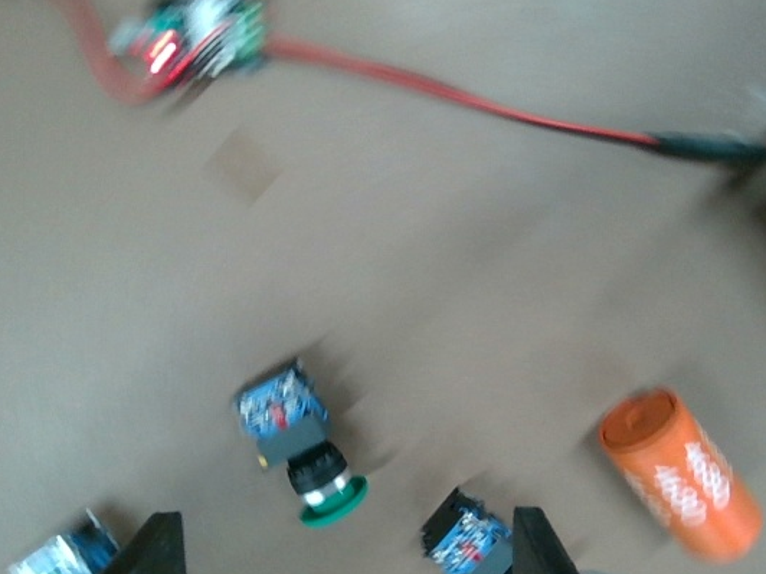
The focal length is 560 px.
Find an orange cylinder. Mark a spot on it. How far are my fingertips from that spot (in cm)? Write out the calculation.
Where the fingertips would meet: pixel (352, 522), depth ≈ 16.4 cm
Orange cylinder: pixel (663, 452), depth ≈ 26.5 cm
Forward = object depth - fingertip depth = 26.5 - 16.4 = 10.1 cm
Right of the fingertips ≈ 14.2 cm
Down from the fingertips ≈ 0.5 cm
Straight-line distance = √(forward² + right² + down²) = √(10.1² + 14.2² + 0.5²) = 17.4 cm
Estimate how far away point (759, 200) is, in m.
0.285
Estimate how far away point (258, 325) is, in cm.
28.6
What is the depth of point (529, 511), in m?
0.144
